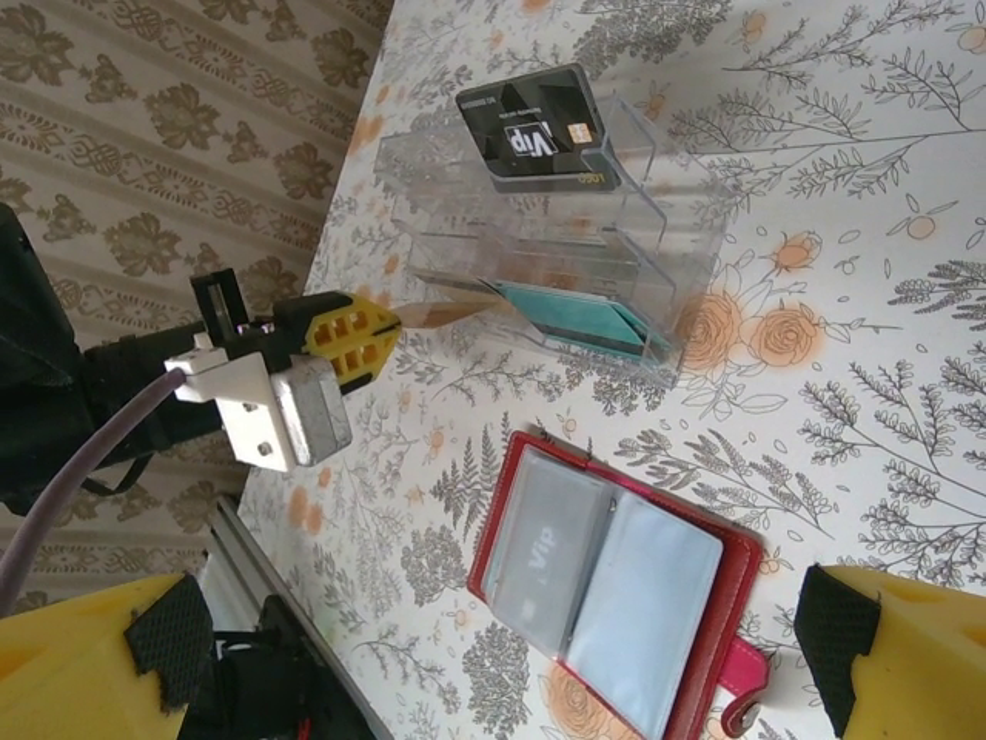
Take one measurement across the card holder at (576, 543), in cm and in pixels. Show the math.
Physical span ≈ 10.1 cm
Edge pixels: (585, 683), (668, 494)
Span in pixels = √((668 − 585)² + (683 − 494)²) = 206 px
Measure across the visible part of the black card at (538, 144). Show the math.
Physical span ≈ 5.3 cm
Edge pixels: (519, 77), (551, 189)
Span in pixels = √((551 − 519)² + (189 − 77)²) = 116 px
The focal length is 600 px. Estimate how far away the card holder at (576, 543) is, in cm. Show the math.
Distance from the camera = focal length × physical span / span in pixels = 600 × 10.1 / 206 = 29.4 cm
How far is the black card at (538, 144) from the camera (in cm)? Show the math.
Distance from the camera = focal length × physical span / span in pixels = 600 × 5.3 / 116 = 27.4 cm
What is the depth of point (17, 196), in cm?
55.9
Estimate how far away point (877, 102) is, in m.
0.256
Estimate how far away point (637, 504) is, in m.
0.292
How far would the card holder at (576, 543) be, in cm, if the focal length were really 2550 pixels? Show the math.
Distance from the camera = focal length × physical span / span in pixels = 2550 × 10.1 / 206 = 125.0 cm
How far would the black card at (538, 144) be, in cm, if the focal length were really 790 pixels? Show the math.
Distance from the camera = focal length × physical span / span in pixels = 790 × 5.3 / 116 = 36.1 cm
